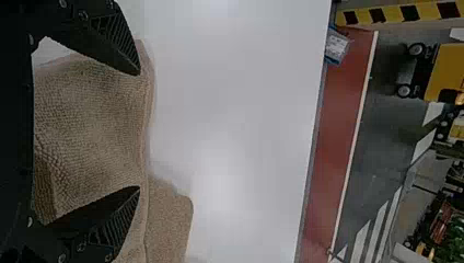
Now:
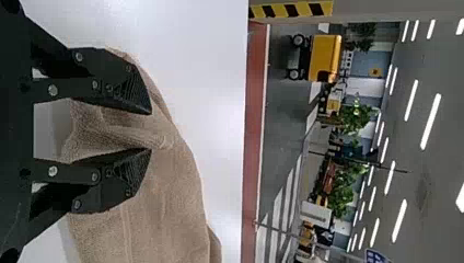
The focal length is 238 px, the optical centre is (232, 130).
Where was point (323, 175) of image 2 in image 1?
[432, 218]
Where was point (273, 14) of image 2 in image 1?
[383, 19]
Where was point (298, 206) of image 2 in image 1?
[389, 247]
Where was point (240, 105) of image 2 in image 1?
[306, 128]
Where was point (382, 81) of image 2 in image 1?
out of view
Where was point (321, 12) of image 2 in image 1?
[456, 14]
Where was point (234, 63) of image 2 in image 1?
[303, 75]
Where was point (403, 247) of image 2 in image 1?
out of view
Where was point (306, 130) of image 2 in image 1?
[413, 159]
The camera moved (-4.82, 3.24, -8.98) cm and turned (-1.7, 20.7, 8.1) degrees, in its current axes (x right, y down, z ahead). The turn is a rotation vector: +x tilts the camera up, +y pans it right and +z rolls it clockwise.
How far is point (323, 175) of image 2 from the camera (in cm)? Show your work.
Same point in image 1: (432, 218)
Lens distortion: small
Without the rotation = (432, 218) rotated by (1.7, -20.7, -8.1) degrees = (322, 176)
Disparity in x = 322 − 323 = -1 px, too small to triangulate
Depth ≈ 1060.4 cm
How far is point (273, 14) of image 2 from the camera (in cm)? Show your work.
Same point in image 1: (383, 19)
Lens distortion: small
Without the rotation = (383, 19) rotated by (1.7, -20.7, -8.1) degrees = (268, 13)
Disparity in x = 268 − 273 = -5 px, too small to triangulate
Depth ≈ 194.1 cm
